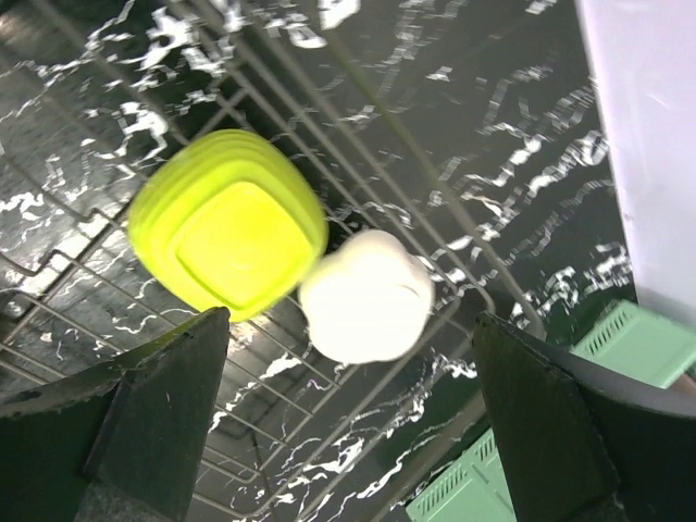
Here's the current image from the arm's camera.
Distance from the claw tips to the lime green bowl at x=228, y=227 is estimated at 4 inches.
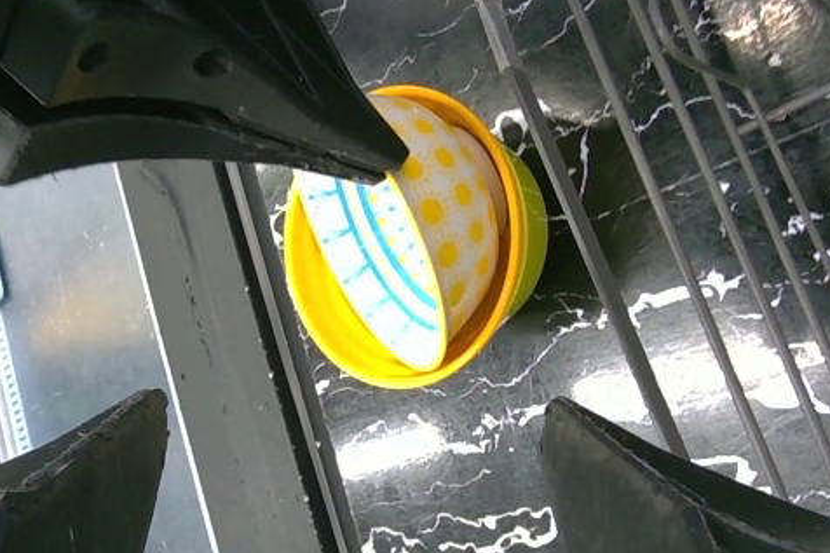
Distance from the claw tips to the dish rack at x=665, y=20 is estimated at 9 inches.
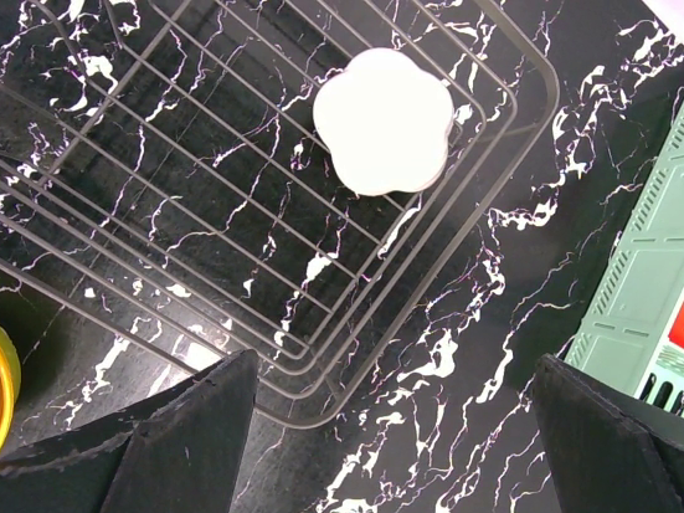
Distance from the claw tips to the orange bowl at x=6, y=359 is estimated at 9 inches.
